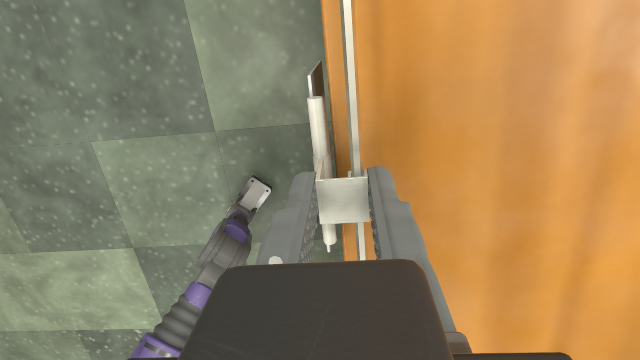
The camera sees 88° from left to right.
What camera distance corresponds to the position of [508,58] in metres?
0.158

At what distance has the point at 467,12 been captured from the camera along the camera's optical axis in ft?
0.497

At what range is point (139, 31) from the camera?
0.955 metres

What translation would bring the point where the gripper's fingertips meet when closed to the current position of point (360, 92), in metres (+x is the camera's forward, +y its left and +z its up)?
(0.001, -0.009, 0.047)

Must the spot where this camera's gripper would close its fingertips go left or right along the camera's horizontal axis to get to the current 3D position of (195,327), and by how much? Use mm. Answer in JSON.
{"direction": "left", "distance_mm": 27}

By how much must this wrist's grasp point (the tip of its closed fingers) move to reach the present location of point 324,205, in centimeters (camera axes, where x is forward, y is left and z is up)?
(-0.9, 0.9, -1.0)

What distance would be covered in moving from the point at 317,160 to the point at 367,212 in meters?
0.041

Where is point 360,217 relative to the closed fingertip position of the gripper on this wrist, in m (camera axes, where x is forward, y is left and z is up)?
(-0.008, -0.008, -0.016)

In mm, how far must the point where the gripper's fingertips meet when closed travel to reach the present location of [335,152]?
24

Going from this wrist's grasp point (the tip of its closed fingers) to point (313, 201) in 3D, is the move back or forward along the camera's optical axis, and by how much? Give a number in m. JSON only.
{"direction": "back", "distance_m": 0.024}

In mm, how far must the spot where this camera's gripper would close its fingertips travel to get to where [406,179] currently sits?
42

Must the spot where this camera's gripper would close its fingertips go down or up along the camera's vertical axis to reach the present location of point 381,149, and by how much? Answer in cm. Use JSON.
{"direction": "up", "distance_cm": 1.9}

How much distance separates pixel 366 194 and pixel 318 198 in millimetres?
23

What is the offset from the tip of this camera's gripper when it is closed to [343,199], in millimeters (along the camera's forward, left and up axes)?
(-11, 0, -7)

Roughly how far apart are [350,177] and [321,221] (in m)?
0.027

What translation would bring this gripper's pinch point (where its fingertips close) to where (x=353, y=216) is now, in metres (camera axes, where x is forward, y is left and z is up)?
(-0.008, -0.005, -0.015)

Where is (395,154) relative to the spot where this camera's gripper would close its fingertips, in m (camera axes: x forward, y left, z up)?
(0.014, -0.030, 0.016)

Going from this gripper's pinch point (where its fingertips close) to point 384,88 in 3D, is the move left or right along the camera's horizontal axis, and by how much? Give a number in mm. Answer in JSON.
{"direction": "right", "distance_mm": 21}

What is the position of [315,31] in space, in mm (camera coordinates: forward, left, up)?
(924, 13, 413)

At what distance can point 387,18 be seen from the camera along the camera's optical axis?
15.5cm
